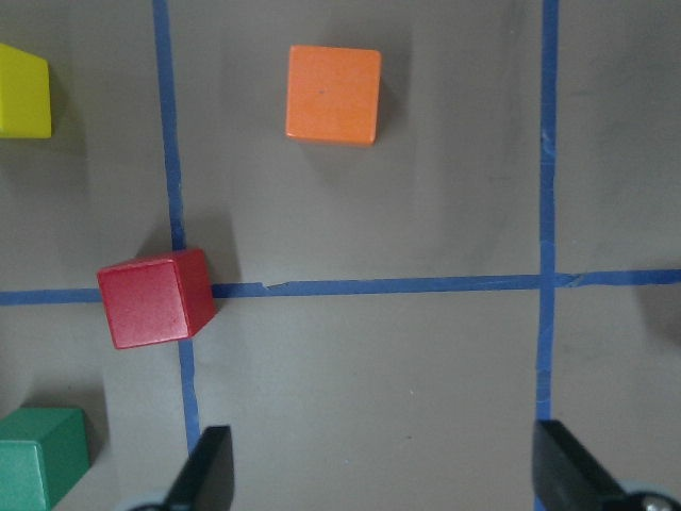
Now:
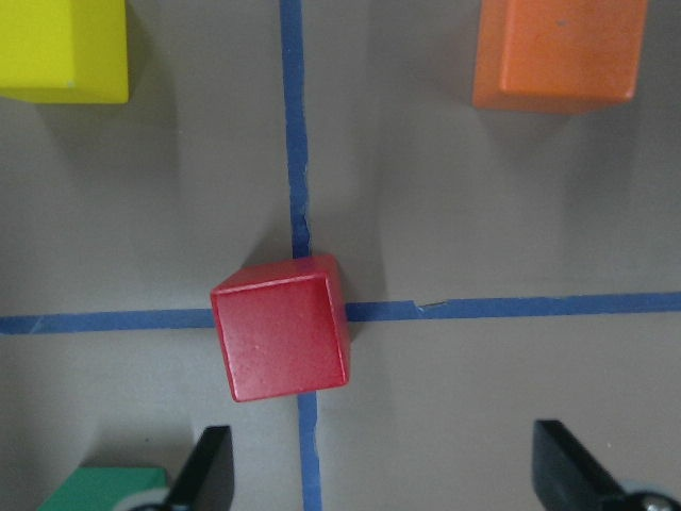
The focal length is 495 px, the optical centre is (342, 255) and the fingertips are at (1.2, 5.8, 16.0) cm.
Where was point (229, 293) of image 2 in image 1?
[109, 272]
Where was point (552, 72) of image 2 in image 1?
[319, 125]
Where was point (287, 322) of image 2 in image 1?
[149, 292]
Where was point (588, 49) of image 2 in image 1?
[341, 109]
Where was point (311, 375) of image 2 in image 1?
[166, 330]
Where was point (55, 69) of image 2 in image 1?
out of view
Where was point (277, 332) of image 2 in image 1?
[143, 300]
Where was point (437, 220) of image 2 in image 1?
[276, 224]
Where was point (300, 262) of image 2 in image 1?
[172, 252]
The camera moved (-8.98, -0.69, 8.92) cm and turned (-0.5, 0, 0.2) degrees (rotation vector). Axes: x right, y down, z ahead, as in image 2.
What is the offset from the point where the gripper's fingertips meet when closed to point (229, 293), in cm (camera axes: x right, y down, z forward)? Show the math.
Match in image 1: (109, 272)
Lens distortion: small
Without the rotation = (109, 272) rotated by (0.5, 0, -0.2) degrees = (109, 268)
Parallax in x = 109 − 229 = -120 px
Pixels from centre = 109 − 342 = -233 px
Depth = (focal length × move right − pixels from centre × move ahead) / parallax = (495 × (-8.98) − (-233) × 8.92) / (-120) = (-4445.1 − (-2078.36)) / (-120) = -2366.74 / (-120) = 19.7 cm
Right of the camera = (x − centre x) × depth / focal length = (229 − 342) × 19.7 / 495 = -4.5 cm
Down from the camera = (y − centre y) × depth / focal length = (293 − 255) × 19.7 / 495 = 1.5 cm
Offset = (right, down, depth) − fingertips = (-4.5, 1.5, 19.7) − (1.2, 5.8, 16.0) = (-5.7, -4.3, 3.7) cm
Would closing now pinch that exact spot? no
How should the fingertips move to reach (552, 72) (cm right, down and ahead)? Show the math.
Match in image 1: (319, 125)
Lens distortion: small
Without the rotation = (319, 125) rotated by (0.5, 0, -0.2) degrees = (318, 120)
Parallax in x = 318 − 552 = -234 px
Pixels from centre = 318 − 342 = -24 px
Depth = (focal length × move right − pixels from centre × move ahead) / parallax = (495 × (-8.98) − (-24) × 8.92) / (-234) = (-4445.1 − (-214.08)) / (-234) = -4231.02 / (-234) = 18.1 cm
Right of the camera = (x − centre x) × depth / focal length = (552 − 342) × 18.1 / 495 = 7.7 cm
Down from the camera = (y − centre y) × depth / focal length = (72 − 255) × 18.1 / 495 = -6.7 cm
Offset = (right, down, depth) − fingertips = (7.7, -6.7, 18.1) − (1.2, 5.8, 16.0) = (6.5, -12.5, 2.1) cm
Would closing now pinch that exact spot? no
